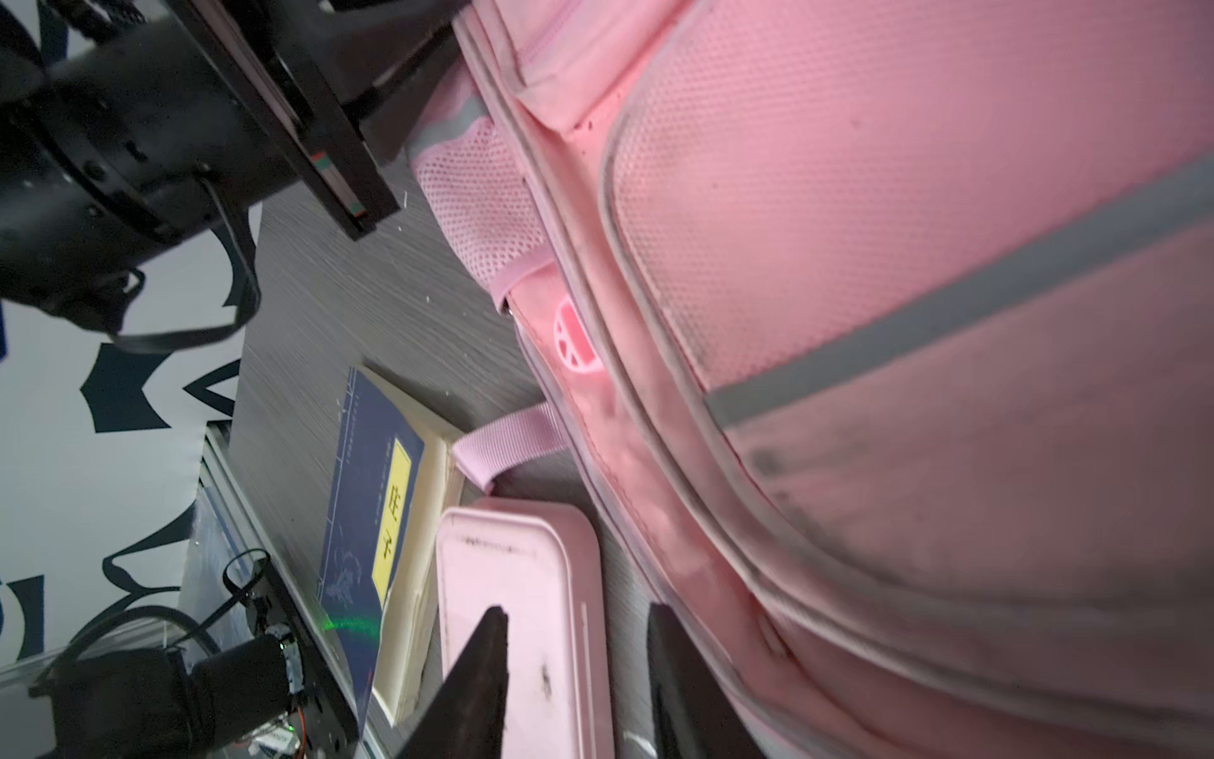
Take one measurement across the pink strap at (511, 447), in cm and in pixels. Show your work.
Real size ≈ 2.2 cm
Edges: (496, 420), (521, 463)
Size in the image = √((521 − 496)² + (463 − 420)²) = 50 px
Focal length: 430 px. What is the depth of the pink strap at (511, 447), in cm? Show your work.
Distance from the camera = focal length × real size ÷ size in the image = 430 × 2.2 ÷ 50 = 18.9 cm
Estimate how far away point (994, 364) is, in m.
0.09
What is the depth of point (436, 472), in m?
0.24
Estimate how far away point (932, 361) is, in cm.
9.3
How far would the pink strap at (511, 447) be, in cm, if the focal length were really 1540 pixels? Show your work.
Distance from the camera = focal length × real size ÷ size in the image = 1540 × 2.2 ÷ 50 = 67.8 cm
